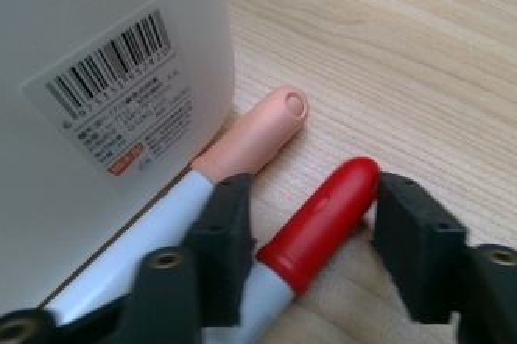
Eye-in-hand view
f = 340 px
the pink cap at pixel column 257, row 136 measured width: 0.016 meters
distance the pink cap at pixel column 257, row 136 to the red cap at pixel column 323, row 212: 0.035 meters
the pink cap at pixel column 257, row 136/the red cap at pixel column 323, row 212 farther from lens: The pink cap
